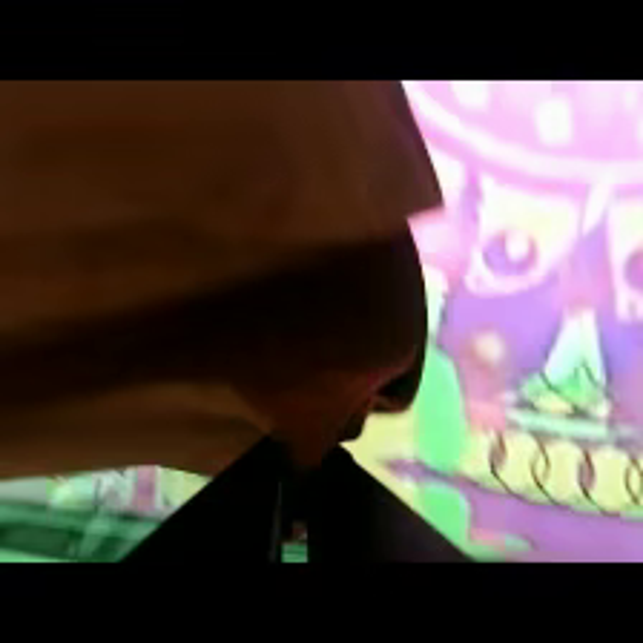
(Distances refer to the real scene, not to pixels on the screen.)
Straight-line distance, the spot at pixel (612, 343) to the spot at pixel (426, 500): 10.9 cm.
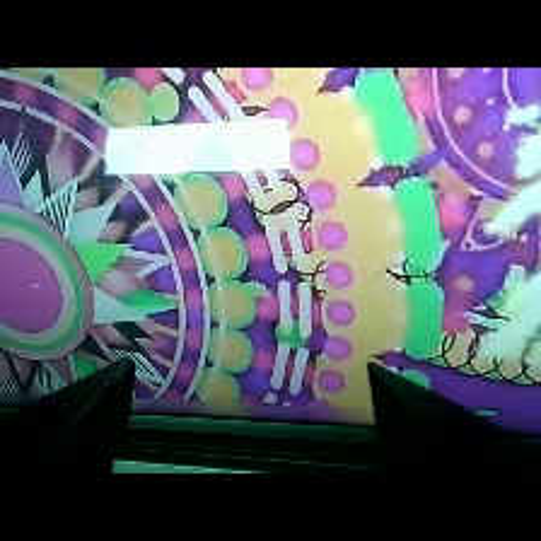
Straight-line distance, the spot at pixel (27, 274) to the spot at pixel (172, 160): 15.1 cm.
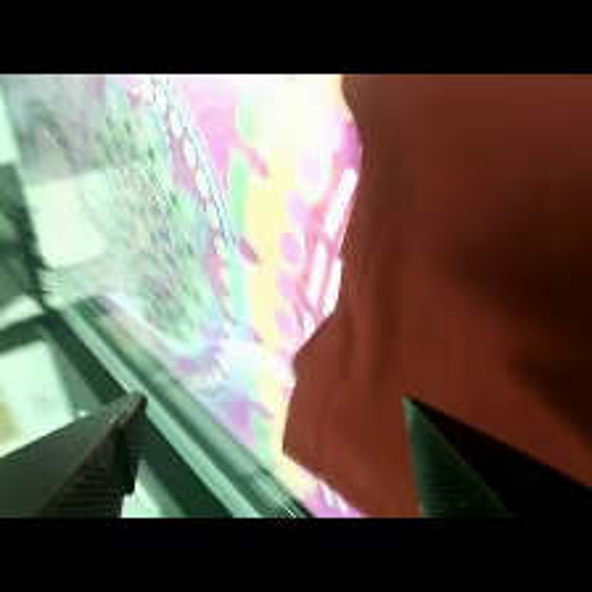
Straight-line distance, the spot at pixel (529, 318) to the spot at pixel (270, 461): 26.4 cm.
